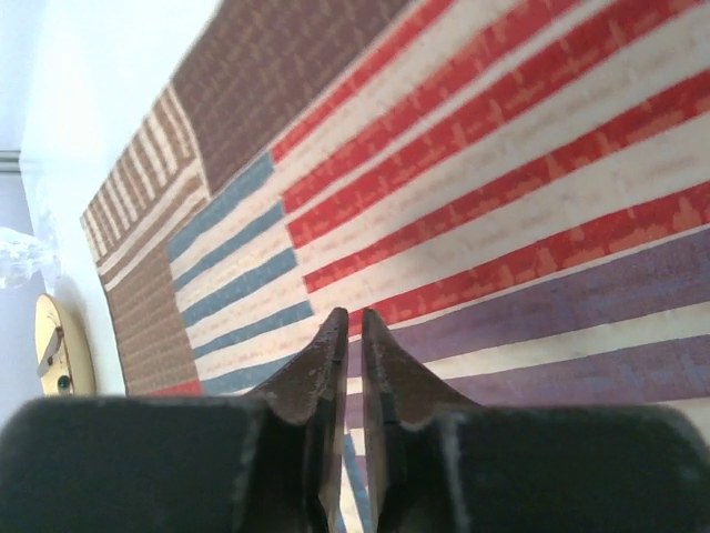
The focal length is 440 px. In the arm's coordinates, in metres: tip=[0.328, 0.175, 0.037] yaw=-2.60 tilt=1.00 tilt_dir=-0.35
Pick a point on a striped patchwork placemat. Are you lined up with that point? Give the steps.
Striped patchwork placemat: pixel (482, 171)
Going straight down, the gripper lands at: (408, 295)
Offset right in the image: about 0.028 m
Offset up in the image: about 0.047 m
Image right, in the arm's axes = (cos(yaw), sin(yaw)) = (cos(-2.60), sin(-2.60)) = (-0.857, -0.516)
Image up, in the arm's axes = (-sin(yaw), cos(yaw)) = (0.516, -0.857)
Move = offset right * image right + offset up * image up = 0.028 * (-0.857, -0.516) + 0.047 * (0.516, -0.857) = (0.000, -0.055) m
Target = tip + move = (0.328, 0.175) + (0.000, -0.055) = (0.328, 0.120) m
Distance to move = sqrt(0.000^2 + (-0.055)^2) = 0.055 m
Lined up (within 0.02 m)? 0.055 >= 0.02, so no
